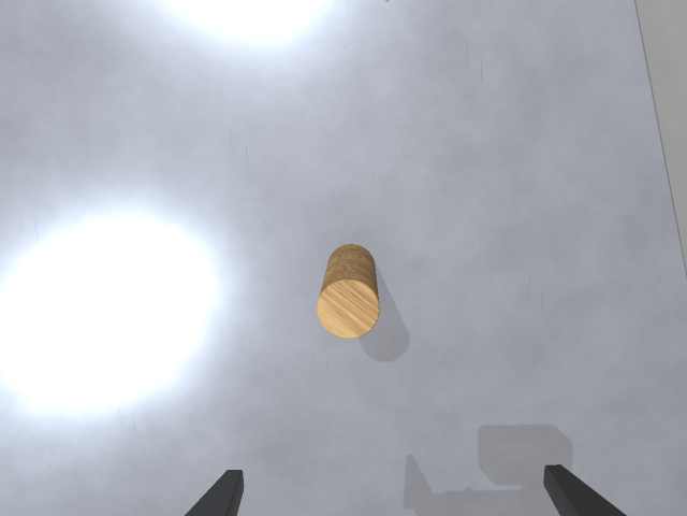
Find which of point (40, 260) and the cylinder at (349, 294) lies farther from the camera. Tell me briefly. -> point (40, 260)
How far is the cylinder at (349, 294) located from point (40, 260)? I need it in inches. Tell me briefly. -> Just about 9 inches.
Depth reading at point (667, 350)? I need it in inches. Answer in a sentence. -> Point (667, 350) sits about 13 inches away.
